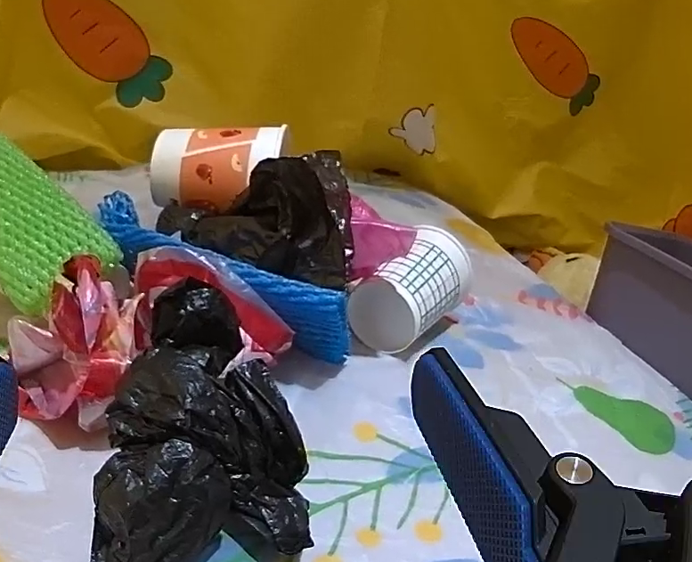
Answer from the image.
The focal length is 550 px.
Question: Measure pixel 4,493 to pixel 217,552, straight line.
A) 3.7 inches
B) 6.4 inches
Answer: A

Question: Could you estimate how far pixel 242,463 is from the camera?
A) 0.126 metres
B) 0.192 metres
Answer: B

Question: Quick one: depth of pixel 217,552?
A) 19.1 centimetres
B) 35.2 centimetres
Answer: A

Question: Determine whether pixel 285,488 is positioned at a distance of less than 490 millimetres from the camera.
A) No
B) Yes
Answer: B

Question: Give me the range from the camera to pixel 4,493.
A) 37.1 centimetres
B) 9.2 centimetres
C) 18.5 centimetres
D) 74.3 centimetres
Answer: C

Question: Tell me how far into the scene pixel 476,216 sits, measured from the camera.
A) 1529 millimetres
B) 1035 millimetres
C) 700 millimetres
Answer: C

